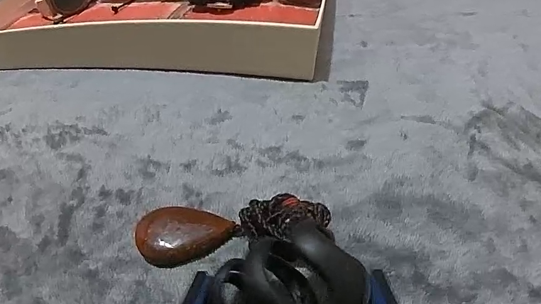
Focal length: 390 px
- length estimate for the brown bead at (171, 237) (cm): 4
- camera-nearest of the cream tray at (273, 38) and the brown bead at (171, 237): brown bead
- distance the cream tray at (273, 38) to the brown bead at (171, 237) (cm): 13
